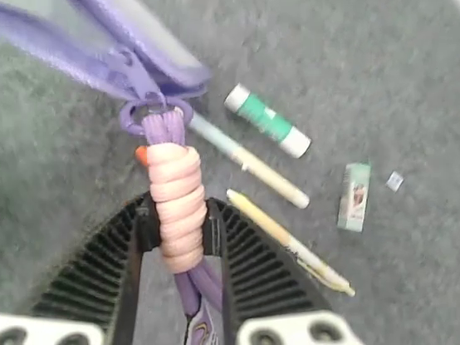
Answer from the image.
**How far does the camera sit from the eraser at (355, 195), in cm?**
The eraser at (355, 195) is at a depth of 33.6 cm.

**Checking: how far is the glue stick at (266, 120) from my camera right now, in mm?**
Along the camera's viewing axis, the glue stick at (266, 120) is 338 mm out.

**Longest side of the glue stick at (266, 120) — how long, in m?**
End to end, the glue stick at (266, 120) spans about 0.086 m.

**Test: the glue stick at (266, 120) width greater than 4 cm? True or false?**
false

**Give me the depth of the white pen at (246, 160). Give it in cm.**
Relative to the camera, the white pen at (246, 160) sits at a depth of 33.3 cm.

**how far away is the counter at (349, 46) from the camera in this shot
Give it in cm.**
The range from the camera to the counter at (349, 46) is 37.0 cm.

